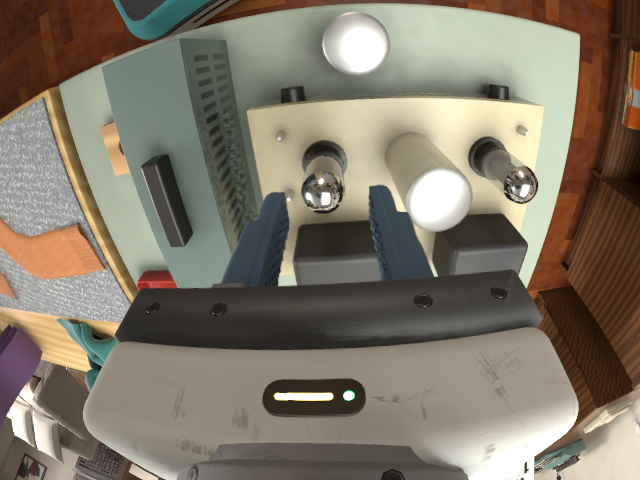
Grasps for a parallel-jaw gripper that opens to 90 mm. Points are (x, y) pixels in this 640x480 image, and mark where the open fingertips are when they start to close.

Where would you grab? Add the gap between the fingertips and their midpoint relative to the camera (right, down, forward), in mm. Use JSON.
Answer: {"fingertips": [[289, 177], [359, 181]], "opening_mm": 50, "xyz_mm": [3, -43, 214]}

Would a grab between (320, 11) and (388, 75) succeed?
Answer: Yes

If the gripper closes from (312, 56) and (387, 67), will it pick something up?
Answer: Yes

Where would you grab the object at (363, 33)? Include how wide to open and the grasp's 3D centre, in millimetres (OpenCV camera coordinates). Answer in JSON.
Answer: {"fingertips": [[333, 6], [370, 84]], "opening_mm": 66, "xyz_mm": [24, -142, 193]}

